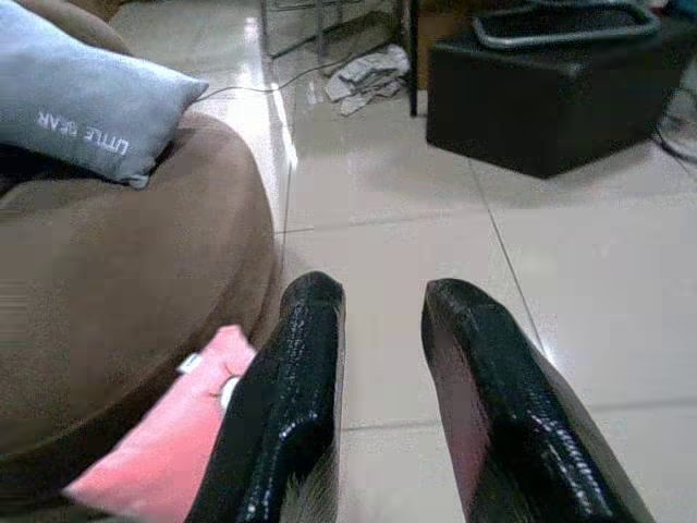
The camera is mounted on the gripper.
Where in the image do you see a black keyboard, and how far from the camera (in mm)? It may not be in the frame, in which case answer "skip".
skip
Give me the depth of the surface at 157,424.
475mm.
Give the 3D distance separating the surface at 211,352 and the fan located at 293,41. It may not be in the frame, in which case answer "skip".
skip
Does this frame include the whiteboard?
Nope.
At which pixel can you see a crumpled cloth, and how far away, in mm? It may not be in the frame, in which case answer "skip".
365,76, 1420mm
How far does the pink pillow lie from the point of view of this shot? It may not be in the frame, in which case answer "skip".
465mm.
